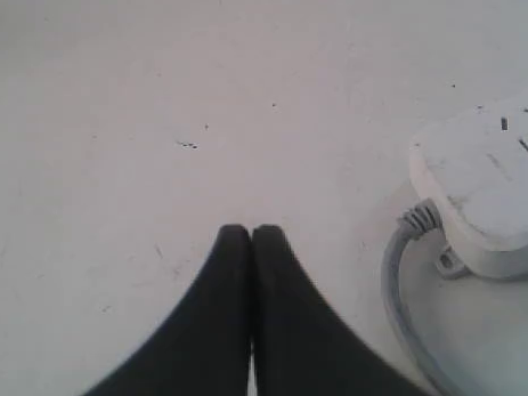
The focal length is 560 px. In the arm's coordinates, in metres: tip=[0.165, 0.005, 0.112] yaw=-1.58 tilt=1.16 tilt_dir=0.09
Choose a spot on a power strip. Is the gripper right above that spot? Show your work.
Power strip: pixel (519, 194)
Going straight down, the gripper lands: below the picture
Error right in the picture: about 0.082 m
Error up in the picture: about 0.062 m
Picture right, in the arm's axes = (cos(yaw), sin(yaw)) = (cos(-1.58), sin(-1.58)) = (-0.009, -1.000)
Picture up, in the arm's axes = (-sin(yaw), cos(yaw)) = (1.000, -0.009)
Move = error right * picture right + error up * picture up = 0.082 * (-0.009, -1.000) + 0.062 * (1.000, -0.009) = (0.061, -0.083) m
New position = tip + move = (0.165, 0.005) + (0.061, -0.083) = (0.226, -0.078) m
Length of the move = sqrt(0.061^2 + (-0.083)^2) = 0.103 m
Lined up (within 0.02 m)? 0.103 >= 0.02, so no
